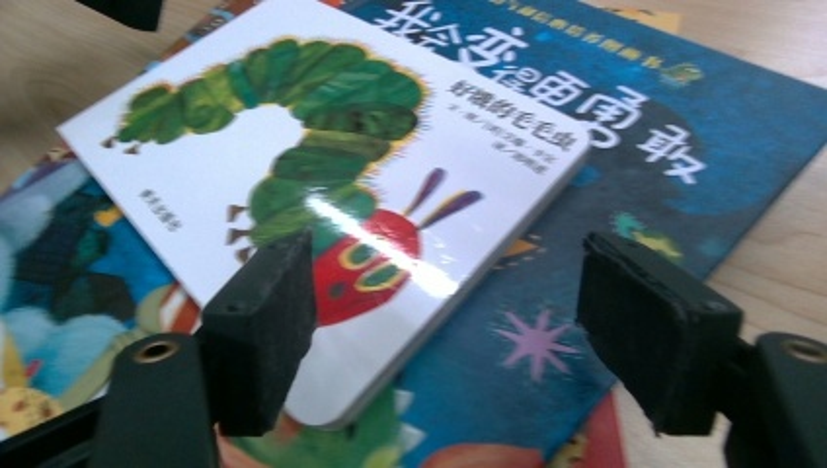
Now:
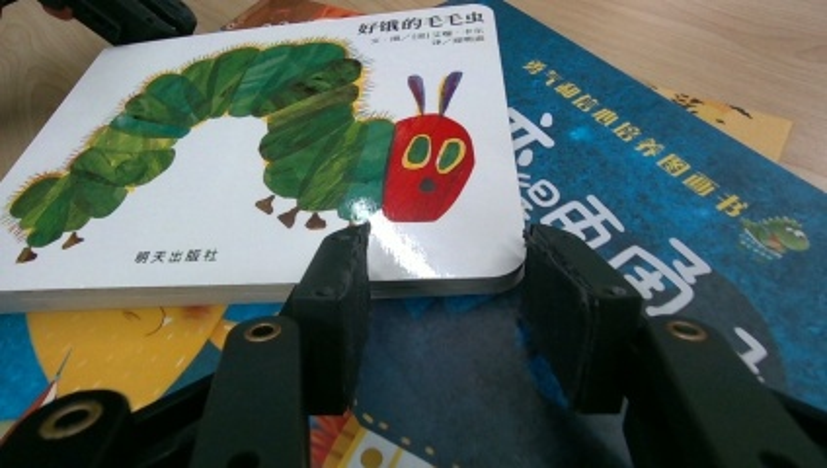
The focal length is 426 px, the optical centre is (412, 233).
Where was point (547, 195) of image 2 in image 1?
[530, 76]
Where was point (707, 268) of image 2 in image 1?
[644, 98]
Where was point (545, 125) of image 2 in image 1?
[517, 35]
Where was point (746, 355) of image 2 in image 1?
[676, 137]
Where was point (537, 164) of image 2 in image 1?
[518, 59]
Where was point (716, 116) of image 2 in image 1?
[631, 17]
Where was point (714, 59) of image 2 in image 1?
out of view
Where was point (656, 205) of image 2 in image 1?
[605, 69]
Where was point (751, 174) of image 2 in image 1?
[661, 43]
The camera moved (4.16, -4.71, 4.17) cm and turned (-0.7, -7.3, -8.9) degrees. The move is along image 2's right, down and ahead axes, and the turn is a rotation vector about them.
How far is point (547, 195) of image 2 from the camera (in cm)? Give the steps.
In image 1: (530, 76)
Lens distortion: small
Without the rotation = (530, 76) rotated by (0.7, 7.3, 8.9) degrees = (616, 88)
Shift in y = 88 - 195 = -107 px
Pixels from centre = 88 - 233 = -145 px
Depth = (focal length · move down - pixels from centre · move ahead) / shift = (426 · (-4.71) - (-145) · 4.17) / (-107) = (-2006.46 - (-604.65)) / (-107) = -1401.81 / (-107) = 13.1 cm
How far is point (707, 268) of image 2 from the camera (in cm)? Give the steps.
In image 1: (644, 98)
Lens distortion: small
Without the rotation = (644, 98) rotated by (0.7, 7.3, 8.9) degrees = (742, 126)
Shift in y = 126 - 268 = -142 px
Pixels from centre = 126 - 233 = -107 px
Depth = (focal length · move down - pixels from centre · move ahead) / shift = (426 · (-4.71) - (-107) · 4.17) / (-142) = (-2006.46 - (-446.19)) / (-142) = -1560.27 / (-142) = 11.0 cm
